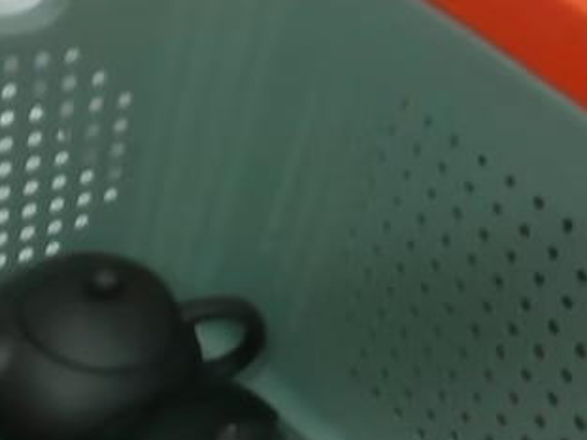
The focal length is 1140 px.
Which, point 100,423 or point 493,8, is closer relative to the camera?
point 493,8

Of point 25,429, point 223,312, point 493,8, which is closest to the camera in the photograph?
point 493,8

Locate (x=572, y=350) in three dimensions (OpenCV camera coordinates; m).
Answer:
(0.078, 0.036, 0.326)

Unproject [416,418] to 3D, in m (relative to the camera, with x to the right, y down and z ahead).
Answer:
(0.040, 0.065, 0.382)

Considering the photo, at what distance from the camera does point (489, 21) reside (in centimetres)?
30.9

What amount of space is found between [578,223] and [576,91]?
0.119 ft

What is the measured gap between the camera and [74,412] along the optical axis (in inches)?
13.91

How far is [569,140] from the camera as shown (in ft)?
0.992

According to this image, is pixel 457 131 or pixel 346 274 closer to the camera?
pixel 457 131

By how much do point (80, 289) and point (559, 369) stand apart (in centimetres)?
15.1

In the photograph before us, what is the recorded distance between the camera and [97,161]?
391 mm

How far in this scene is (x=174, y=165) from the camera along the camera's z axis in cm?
40.4

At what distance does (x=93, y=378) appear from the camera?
0.355 metres

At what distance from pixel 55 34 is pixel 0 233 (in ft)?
0.248

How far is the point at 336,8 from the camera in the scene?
13.54 inches

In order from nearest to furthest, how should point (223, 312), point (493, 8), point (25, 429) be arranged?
point (493, 8) < point (25, 429) < point (223, 312)

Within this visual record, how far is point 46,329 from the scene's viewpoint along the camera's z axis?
361 mm

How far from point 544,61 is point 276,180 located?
0.391ft

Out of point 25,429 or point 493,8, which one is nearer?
point 493,8

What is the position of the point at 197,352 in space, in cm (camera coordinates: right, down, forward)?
(-3.3, 4.5, 38.6)

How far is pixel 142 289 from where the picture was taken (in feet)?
1.232

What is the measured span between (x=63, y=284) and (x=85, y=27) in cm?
8.4
